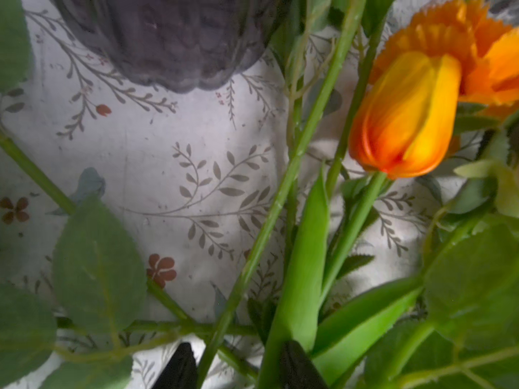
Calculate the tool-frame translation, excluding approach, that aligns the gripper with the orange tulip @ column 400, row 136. right 5.8 centimetres, up 7.3 centimetres
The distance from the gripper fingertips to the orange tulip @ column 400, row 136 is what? 9.7 centimetres
